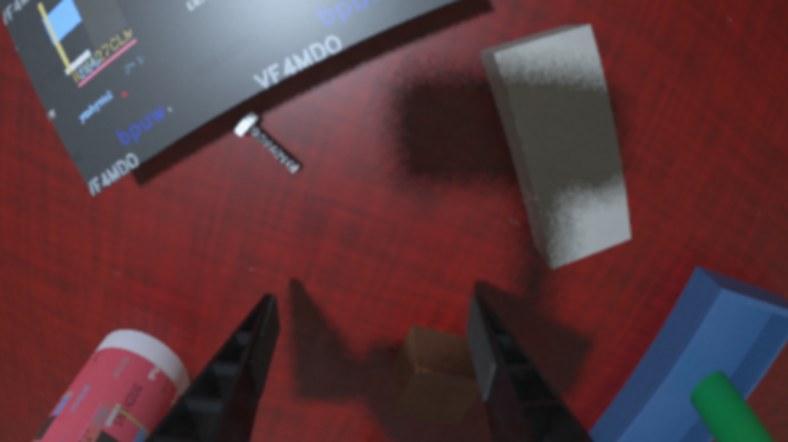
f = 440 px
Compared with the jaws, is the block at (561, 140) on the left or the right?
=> right
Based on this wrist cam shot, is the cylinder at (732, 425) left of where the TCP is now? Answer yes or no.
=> no
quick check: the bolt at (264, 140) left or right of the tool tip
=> left
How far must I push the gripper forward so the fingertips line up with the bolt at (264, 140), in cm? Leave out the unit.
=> 2.0
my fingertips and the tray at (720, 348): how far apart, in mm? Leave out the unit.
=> 222
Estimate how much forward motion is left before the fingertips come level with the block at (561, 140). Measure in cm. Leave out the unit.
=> 0.5
